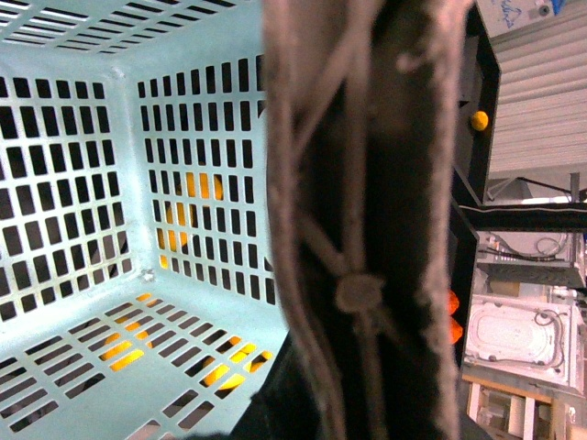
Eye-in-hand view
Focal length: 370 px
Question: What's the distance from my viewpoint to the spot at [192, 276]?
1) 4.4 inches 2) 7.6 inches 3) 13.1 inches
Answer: 3) 13.1 inches

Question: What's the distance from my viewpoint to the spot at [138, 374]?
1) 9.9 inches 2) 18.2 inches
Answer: 1) 9.9 inches

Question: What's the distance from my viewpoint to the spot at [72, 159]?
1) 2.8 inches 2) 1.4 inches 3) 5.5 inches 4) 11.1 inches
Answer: 4) 11.1 inches

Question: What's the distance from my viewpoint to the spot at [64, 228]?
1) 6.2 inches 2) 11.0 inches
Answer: 2) 11.0 inches

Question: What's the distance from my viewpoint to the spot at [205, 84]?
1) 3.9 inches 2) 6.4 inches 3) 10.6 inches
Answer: 3) 10.6 inches

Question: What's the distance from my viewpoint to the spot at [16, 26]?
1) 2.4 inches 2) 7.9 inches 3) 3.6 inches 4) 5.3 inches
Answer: 2) 7.9 inches

